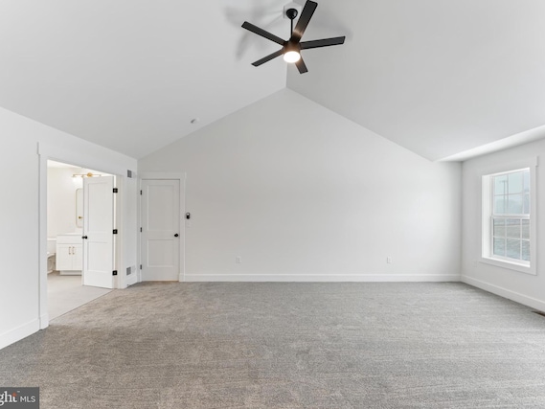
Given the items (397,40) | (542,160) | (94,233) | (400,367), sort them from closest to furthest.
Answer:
(400,367), (397,40), (542,160), (94,233)

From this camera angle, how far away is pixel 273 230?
16.9 ft

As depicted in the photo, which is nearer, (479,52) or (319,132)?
(479,52)

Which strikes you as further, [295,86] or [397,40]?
[295,86]

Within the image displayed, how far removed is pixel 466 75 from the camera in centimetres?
287

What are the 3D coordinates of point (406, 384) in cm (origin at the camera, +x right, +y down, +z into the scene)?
(105, 140, 208)

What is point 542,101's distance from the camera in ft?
8.91

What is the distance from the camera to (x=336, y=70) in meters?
3.85

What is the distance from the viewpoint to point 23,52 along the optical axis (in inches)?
88.8

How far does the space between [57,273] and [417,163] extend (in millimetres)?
7778

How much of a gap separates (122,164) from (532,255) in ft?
21.2

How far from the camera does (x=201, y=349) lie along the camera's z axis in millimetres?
2635

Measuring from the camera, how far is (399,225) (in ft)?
16.8

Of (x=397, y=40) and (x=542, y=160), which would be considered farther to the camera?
(x=542, y=160)

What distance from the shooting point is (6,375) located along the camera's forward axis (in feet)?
7.30

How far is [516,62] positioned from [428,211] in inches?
121

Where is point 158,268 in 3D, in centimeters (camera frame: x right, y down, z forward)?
(-216, 122, 522)

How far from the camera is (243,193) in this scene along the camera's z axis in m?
5.17

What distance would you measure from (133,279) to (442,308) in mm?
5054

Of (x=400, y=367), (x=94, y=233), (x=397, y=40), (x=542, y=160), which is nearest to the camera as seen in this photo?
(x=400, y=367)

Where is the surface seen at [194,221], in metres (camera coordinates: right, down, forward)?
(-1.46, 0.33, 5.18)

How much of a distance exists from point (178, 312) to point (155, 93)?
112 inches

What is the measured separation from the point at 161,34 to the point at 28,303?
3.11 m
